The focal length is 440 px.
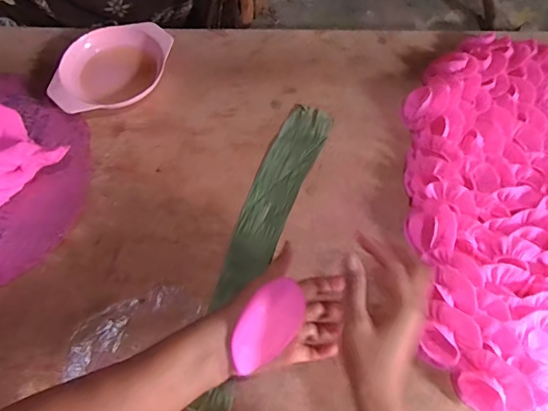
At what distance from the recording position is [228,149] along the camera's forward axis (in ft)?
2.055

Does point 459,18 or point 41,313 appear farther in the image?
point 459,18

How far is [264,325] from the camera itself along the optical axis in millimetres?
429

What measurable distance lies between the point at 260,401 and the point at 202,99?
0.411 metres

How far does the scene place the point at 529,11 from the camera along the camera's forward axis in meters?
0.814

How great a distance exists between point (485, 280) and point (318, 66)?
38.4 cm

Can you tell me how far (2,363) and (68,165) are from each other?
24.3cm

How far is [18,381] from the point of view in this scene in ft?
1.651

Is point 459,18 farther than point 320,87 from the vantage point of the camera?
Yes

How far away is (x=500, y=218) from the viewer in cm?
55.0

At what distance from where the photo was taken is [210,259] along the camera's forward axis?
1.844 feet

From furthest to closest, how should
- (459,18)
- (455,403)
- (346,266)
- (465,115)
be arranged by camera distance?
(459,18) > (465,115) > (455,403) > (346,266)

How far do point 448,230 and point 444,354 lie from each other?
137mm

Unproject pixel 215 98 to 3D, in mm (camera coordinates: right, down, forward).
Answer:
(-89, -164, 659)

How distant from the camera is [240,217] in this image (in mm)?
583

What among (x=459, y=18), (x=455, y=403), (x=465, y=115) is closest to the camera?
(x=455, y=403)

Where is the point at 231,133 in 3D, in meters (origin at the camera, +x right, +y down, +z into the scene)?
(-0.061, -0.107, 0.636)

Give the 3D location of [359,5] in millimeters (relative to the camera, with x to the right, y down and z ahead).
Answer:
(169, -399, 841)

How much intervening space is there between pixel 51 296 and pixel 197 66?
15.01 inches

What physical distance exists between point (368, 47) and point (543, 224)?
1.177ft

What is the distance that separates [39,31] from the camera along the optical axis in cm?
70.4

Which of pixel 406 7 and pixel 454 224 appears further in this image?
pixel 406 7

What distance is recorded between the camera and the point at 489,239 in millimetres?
543
